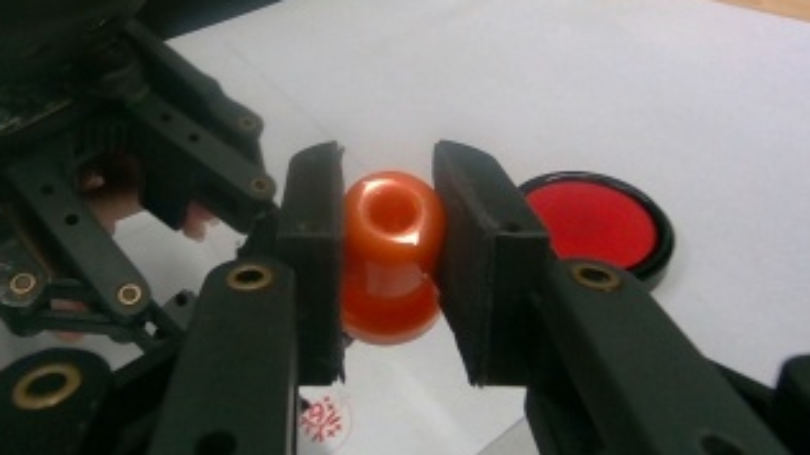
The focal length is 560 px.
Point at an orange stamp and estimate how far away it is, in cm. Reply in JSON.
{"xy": [387, 251], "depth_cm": 8.9}
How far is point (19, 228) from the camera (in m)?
0.130
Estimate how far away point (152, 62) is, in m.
0.167
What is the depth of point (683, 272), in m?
0.220
